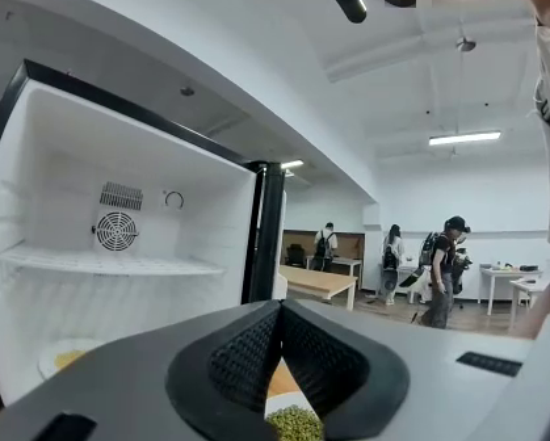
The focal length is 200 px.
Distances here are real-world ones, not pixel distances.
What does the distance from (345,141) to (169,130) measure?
3.175m

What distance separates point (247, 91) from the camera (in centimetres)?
138.9

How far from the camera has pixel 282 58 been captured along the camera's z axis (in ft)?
5.567

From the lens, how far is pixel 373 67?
77.90 inches

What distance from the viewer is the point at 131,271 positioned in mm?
249

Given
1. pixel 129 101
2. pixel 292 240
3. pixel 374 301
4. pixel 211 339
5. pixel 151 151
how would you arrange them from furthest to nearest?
pixel 292 240, pixel 374 301, pixel 151 151, pixel 129 101, pixel 211 339

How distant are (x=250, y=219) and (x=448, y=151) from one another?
197.72 inches

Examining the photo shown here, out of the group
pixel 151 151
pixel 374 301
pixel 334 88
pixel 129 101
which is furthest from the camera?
pixel 374 301

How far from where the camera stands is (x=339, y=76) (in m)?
2.285

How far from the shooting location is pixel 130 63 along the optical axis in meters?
1.694

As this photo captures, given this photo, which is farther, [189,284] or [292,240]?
[292,240]

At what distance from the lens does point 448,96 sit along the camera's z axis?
2103 millimetres

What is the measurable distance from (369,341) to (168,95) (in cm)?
337.8

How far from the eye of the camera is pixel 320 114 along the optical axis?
2286mm

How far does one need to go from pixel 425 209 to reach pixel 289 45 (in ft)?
13.341

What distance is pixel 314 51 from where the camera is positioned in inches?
82.69

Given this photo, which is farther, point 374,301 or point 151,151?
point 374,301

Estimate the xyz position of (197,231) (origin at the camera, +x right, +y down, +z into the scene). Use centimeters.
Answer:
(-18.2, 2.8, 45.1)

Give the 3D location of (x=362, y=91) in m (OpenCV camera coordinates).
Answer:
(1.356, -1.981, 2.527)

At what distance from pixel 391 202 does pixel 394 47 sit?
3234mm

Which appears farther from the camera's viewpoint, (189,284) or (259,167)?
(189,284)

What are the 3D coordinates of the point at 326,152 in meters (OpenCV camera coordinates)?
(0.656, -0.864, 2.396)

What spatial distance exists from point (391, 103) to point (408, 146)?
1.490 metres
